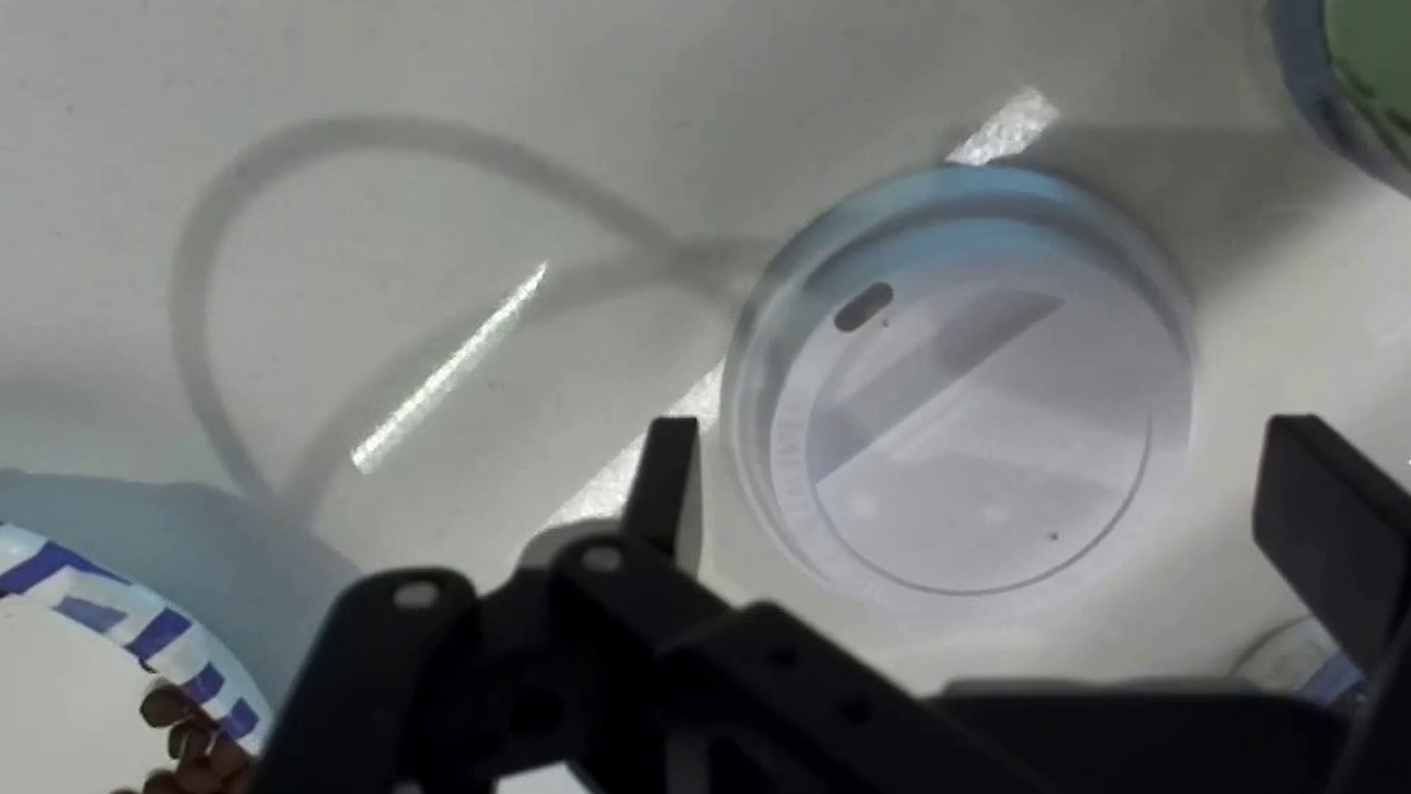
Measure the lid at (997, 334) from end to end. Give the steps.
Actual span ≈ 9.2 cm
Edges: (797, 560), (1112, 205)
Apparent span = √((1112 - 797)² + (560 - 205)²) = 475 px
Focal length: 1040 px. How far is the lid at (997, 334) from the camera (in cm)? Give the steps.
Depth = focal length · actual span / apparent span = 1040 · 9.2 / 475 = 20.1 cm
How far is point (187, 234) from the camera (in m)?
0.18
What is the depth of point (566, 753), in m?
0.12
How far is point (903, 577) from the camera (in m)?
0.21
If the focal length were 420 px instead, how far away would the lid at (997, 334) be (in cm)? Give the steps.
Depth = focal length · actual span / apparent span = 420 · 9.2 / 475 = 8.1 cm
